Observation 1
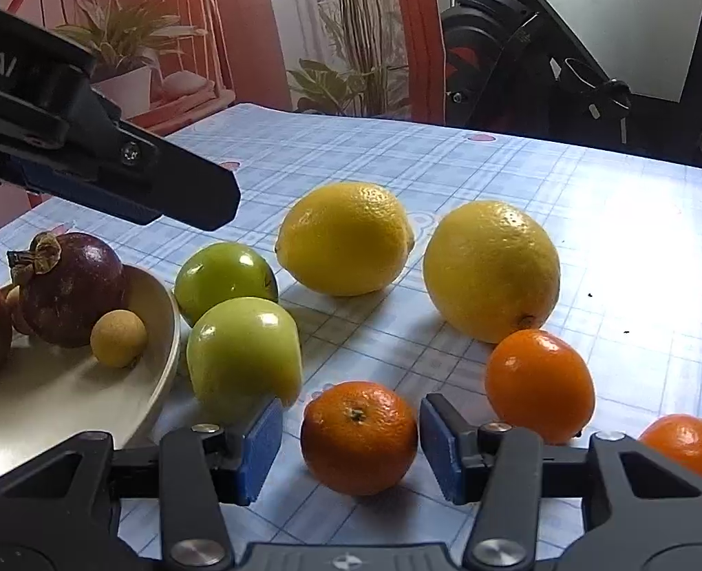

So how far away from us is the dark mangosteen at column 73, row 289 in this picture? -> 22.4 cm
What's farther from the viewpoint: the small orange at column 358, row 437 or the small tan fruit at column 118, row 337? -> The small tan fruit
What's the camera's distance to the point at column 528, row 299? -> 18.7 cm
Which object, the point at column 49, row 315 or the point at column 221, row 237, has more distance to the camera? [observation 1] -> The point at column 221, row 237
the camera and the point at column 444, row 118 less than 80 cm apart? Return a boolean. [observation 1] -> False
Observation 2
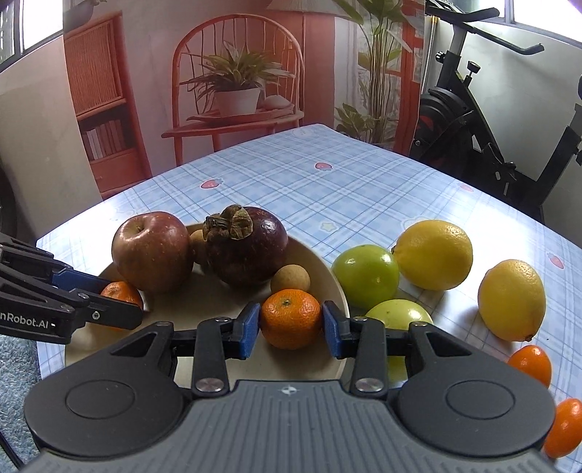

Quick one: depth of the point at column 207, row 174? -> 37.5 cm
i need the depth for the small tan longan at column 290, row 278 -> 18.2 cm
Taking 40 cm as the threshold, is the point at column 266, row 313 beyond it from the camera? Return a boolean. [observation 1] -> False
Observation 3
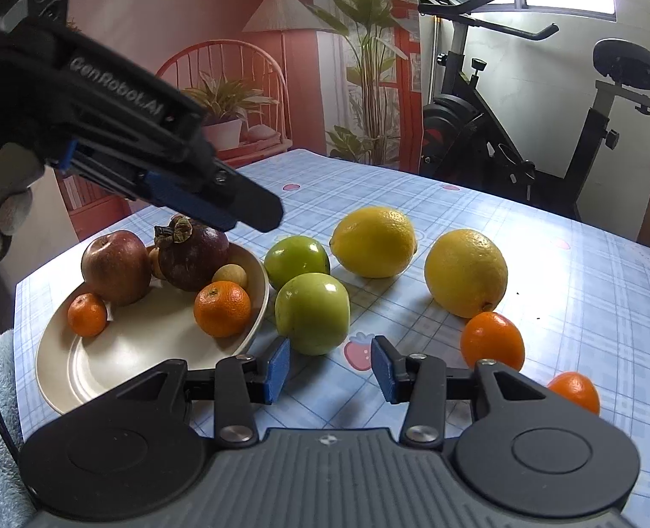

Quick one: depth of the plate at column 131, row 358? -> 18.9 cm
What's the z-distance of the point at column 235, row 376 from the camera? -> 8.3 cm
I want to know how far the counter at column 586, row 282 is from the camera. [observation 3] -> 21.6 cm
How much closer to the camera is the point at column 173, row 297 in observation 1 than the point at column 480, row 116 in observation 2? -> 51.0 cm
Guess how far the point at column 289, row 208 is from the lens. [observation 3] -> 38.1 cm
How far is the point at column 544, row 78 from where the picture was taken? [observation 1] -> 98.8 cm
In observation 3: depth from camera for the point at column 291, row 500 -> 4.0 cm
